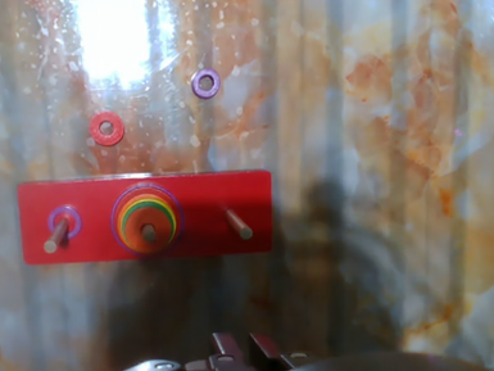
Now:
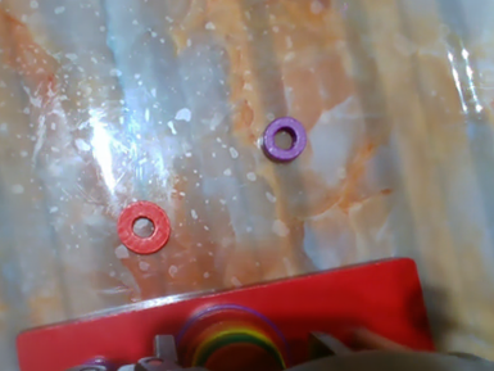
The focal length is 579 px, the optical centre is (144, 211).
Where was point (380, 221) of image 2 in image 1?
[259, 145]
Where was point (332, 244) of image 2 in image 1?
[225, 156]
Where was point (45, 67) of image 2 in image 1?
[54, 7]
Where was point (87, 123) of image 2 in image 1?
[78, 52]
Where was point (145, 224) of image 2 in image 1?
[108, 126]
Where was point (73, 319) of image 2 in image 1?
[55, 180]
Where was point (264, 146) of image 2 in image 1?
[193, 86]
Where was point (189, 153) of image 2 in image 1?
[143, 82]
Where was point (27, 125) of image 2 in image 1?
[37, 46]
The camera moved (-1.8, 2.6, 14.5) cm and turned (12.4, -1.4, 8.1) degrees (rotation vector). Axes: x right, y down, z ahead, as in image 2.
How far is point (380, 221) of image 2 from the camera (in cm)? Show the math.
Same point in image 1: (259, 145)
Lens distortion: small
Without the rotation = (259, 145) rotated by (-12.4, 1.4, -8.1) degrees = (272, 254)
Disparity in x = 272 - 380 = -108 px
Pixels from centre = 272 - 144 = 128 px
Depth = (focal length · move right - pixels from centre · move ahead) / disparity = (579 · (-1.8) - 128 · 14.5) / (-108) = (-1042.2 - 1856) / (-108) = -2898.2 / (-108) = 26.8 cm
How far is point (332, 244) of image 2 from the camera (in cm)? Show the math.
Same point in image 1: (225, 156)
Lens distortion: small
Without the rotation = (225, 156) rotated by (-12.4, 1.4, -8.1) degrees = (240, 269)
Disparity in x = 240 - 332 = -92 px
Pixels from centre = 240 - 144 = 96 px
Depth = (focal length · move right - pixels from centre · move ahead) / disparity = (579 · (-1.8) - 96 · 14.5) / (-92) = (-1042.2 - 1392) / (-92) = -2434.2 / (-92) = 26.5 cm
